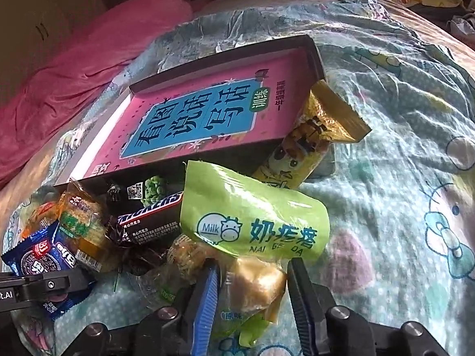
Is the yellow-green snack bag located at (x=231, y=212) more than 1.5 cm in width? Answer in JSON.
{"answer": true}
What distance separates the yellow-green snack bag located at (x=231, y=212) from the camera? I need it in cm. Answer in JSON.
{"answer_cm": 10}
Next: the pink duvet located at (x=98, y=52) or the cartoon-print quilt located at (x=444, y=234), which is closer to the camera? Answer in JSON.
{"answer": "cartoon-print quilt"}
